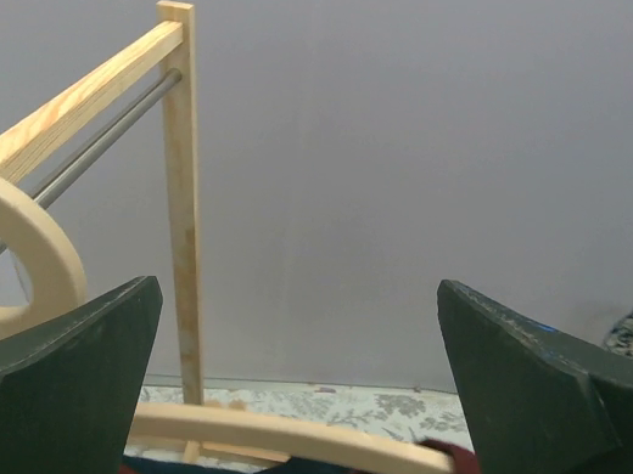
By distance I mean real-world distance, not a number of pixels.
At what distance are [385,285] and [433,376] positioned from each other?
0.775 ft

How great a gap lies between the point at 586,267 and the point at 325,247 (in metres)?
0.384

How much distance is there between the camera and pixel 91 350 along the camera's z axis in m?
0.101

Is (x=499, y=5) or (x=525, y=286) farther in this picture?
(x=525, y=286)

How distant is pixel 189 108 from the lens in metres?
0.366

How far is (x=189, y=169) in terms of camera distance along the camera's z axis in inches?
15.69

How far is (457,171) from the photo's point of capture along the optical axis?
23.51 inches

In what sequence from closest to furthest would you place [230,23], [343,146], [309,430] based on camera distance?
[309,430] → [230,23] → [343,146]

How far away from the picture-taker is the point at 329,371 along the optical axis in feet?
2.662

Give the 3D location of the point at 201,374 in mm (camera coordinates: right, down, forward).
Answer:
(-140, 168, 577)

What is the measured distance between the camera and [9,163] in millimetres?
162

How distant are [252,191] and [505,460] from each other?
20.59 inches

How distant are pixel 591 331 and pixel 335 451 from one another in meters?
0.744

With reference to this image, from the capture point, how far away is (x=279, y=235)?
642 millimetres

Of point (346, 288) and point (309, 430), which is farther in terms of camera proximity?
point (346, 288)

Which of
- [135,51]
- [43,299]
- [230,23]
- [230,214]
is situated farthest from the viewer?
[230,214]

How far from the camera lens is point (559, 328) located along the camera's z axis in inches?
30.59

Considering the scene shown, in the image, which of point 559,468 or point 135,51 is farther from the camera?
point 135,51

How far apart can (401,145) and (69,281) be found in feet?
1.583

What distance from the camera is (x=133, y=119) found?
27.4 cm

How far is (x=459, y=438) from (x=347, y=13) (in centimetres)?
63.6

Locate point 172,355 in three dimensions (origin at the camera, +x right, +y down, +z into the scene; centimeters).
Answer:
(-23.3, 19.2, 76.5)

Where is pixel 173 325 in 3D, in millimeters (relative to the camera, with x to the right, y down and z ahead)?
(-219, 135, 725)
